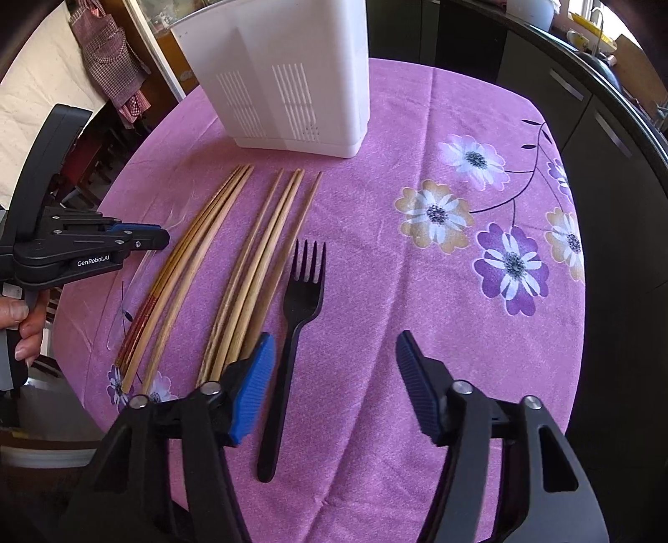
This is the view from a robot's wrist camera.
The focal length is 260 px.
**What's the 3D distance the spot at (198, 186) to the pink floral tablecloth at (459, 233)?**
24.2cm.

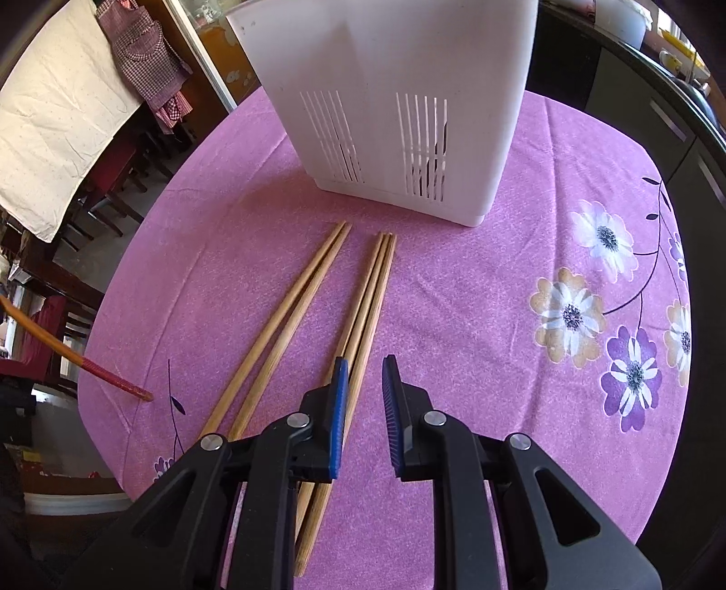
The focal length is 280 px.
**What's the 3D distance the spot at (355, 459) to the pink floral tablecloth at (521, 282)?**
14.6cm.

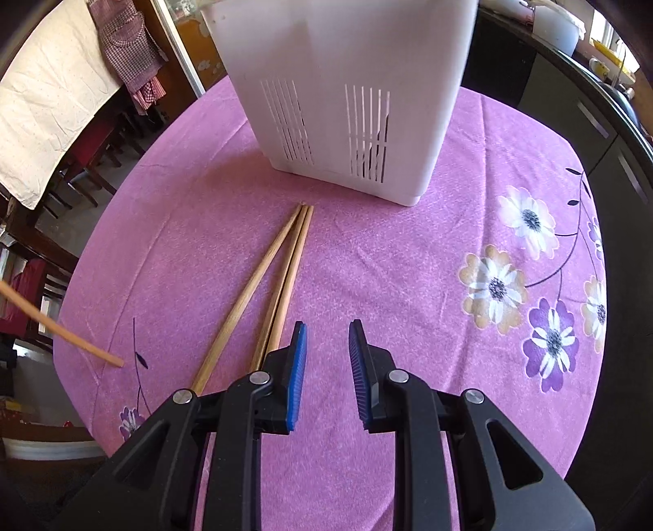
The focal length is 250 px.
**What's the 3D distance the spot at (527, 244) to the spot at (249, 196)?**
24.0cm.

